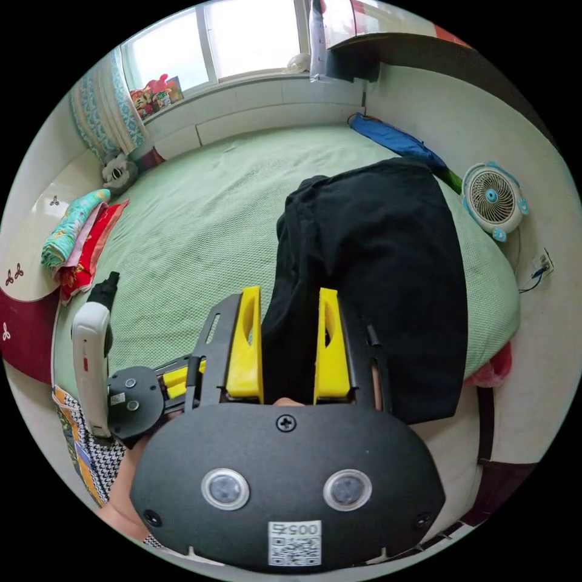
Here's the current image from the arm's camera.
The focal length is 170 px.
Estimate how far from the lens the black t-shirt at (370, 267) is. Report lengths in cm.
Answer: 20.1 cm
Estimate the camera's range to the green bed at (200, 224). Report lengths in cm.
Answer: 46.9 cm
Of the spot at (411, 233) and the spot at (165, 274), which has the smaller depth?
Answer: the spot at (411, 233)
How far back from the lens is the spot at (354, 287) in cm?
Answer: 19.9 cm
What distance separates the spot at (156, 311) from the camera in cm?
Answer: 36.3 cm
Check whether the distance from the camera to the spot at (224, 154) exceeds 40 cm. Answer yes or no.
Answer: yes
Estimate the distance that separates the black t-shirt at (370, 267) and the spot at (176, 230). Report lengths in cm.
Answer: 59.3 cm
